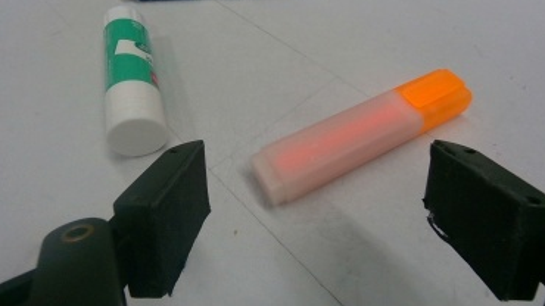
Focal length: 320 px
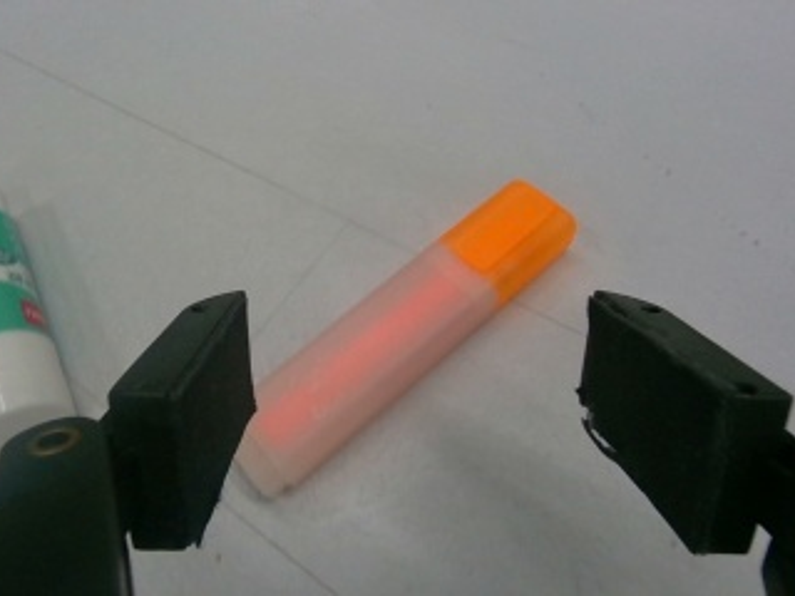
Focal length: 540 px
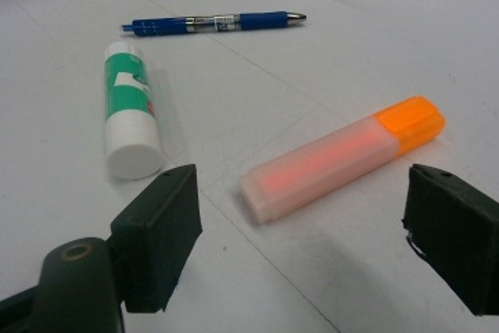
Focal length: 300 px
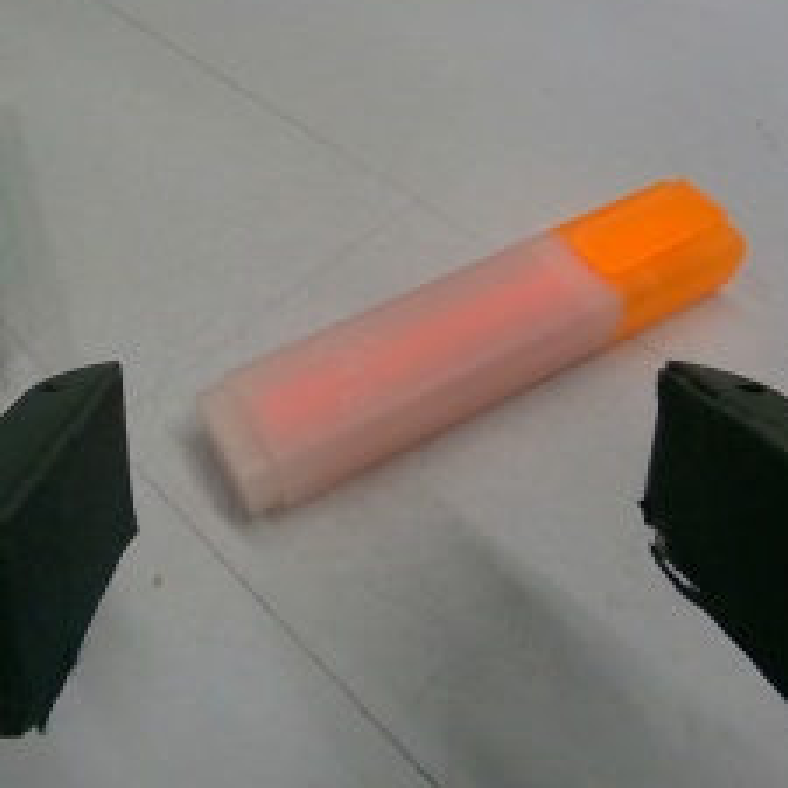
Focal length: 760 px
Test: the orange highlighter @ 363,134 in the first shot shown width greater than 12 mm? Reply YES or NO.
YES
